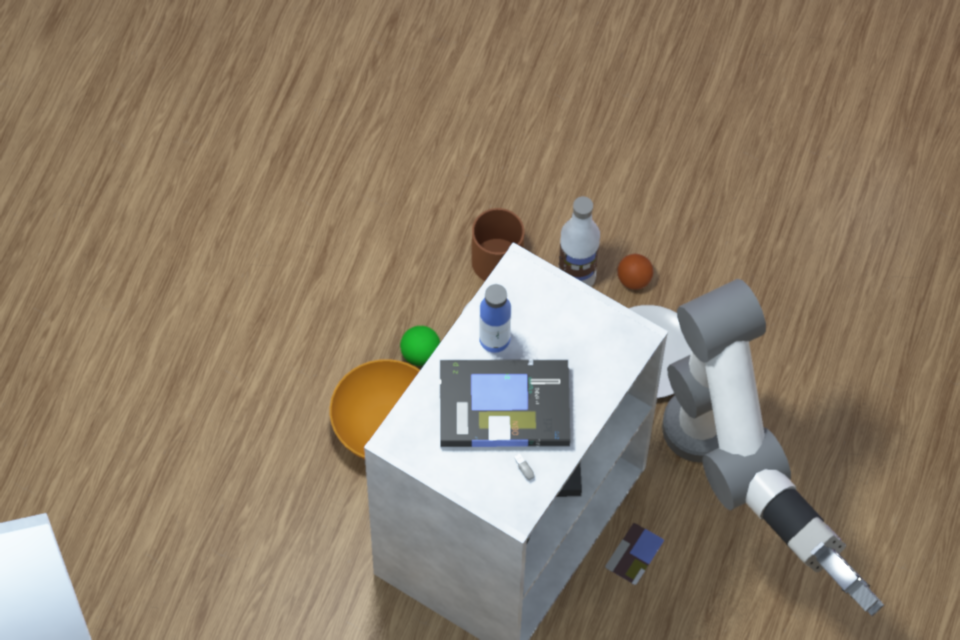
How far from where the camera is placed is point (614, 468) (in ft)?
13.385

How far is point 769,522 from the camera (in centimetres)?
377.8

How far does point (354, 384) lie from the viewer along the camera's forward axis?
411.2 centimetres

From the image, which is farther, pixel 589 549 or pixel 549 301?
pixel 589 549

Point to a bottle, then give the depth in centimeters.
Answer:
[580,243], 408.8 centimeters

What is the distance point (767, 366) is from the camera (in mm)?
4170

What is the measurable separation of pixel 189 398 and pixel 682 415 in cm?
75.9

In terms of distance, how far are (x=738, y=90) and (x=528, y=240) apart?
445mm

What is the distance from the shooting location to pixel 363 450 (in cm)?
408.3

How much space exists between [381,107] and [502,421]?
942 millimetres

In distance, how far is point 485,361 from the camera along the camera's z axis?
3623 mm

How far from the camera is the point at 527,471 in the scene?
3564mm

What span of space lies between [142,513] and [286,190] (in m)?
0.593

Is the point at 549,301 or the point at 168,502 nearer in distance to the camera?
the point at 549,301

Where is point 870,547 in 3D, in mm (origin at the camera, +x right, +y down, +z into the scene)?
(588, 342, 4038)

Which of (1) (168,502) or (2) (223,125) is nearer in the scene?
(1) (168,502)

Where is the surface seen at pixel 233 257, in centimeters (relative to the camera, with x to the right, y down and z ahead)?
(-39.0, -9.9, 424.6)

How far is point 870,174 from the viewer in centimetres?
432.4
